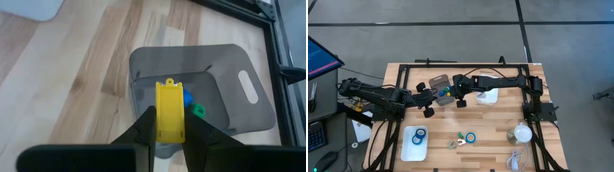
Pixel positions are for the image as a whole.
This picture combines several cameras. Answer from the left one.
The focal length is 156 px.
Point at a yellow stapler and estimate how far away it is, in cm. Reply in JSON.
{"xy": [170, 113], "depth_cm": 9.2}
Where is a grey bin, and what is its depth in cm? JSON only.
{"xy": [248, 112], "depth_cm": 24.5}
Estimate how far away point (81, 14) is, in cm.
29.6
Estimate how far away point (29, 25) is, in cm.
26.2
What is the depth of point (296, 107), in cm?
33.2
